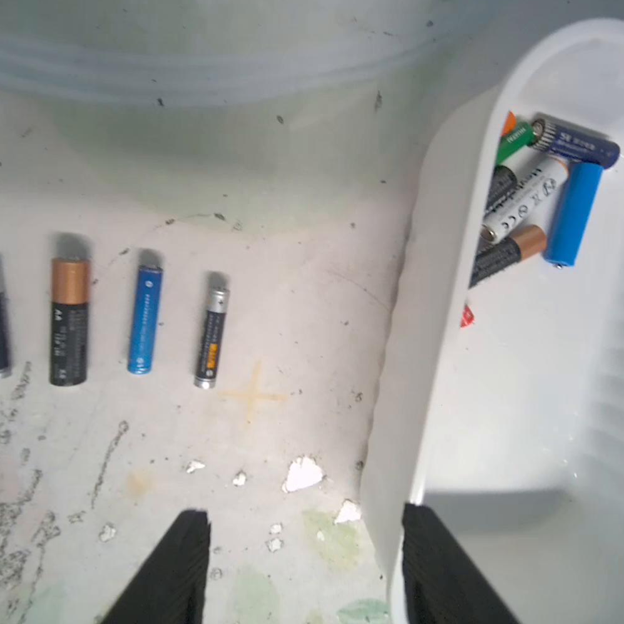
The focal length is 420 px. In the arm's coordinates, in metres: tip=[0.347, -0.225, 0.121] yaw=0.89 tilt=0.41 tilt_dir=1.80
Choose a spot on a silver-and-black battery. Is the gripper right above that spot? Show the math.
Silver-and-black battery: at (215, 305)
Going straight down, the gripper lands at: (247, 349)
Error right in the image ≈ -0.013 m
Error up in the image ≈ 0.023 m
Image right, in the arm's axes = (cos(yaw), sin(yaw)) = (cos(0.89), sin(0.89)) = (0.629, 0.777)
Image up, in the arm's axes = (-sin(yaw), cos(yaw)) = (-0.777, 0.629)
Move = error right × image right + error up × image up = -0.013 × (0.629, 0.777) + 0.023 × (-0.777, 0.629) = (-0.026, 0.004) m
Target = tip + move = (0.347, -0.225) + (-0.026, 0.004) = (0.321, -0.221) m
Length of the move = √((-0.026)² + 0.004²) = 0.026 m
Lined up (within 0.02 m)? 0.026 ≥ 0.02, so no
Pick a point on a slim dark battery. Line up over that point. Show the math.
Slim dark battery: at (69, 271)
Going straight down, the gripper lands at: (247, 349)
Error right in the image ≈ -0.069 m
Error up in the image ≈ 0.039 m
Image right, in the arm's axes = (cos(yaw), sin(yaw)) = (cos(0.89), sin(0.89)) = (0.629, 0.777)
Image up, in the arm's axes = (-sin(yaw), cos(yaw)) = (-0.777, 0.629)
Move = error right × image right + error up × image up = -0.069 × (0.629, 0.777) + 0.039 × (-0.777, 0.629) = (-0.074, -0.029) m
Target = tip + move = (0.347, -0.225) + (-0.074, -0.029) = (0.273, -0.254) m
Length of the move = √((-0.074)² + (-0.029)²) = 0.079 m
Already lined up (within 0.02 m)? 0.079 ≥ 0.02, so no
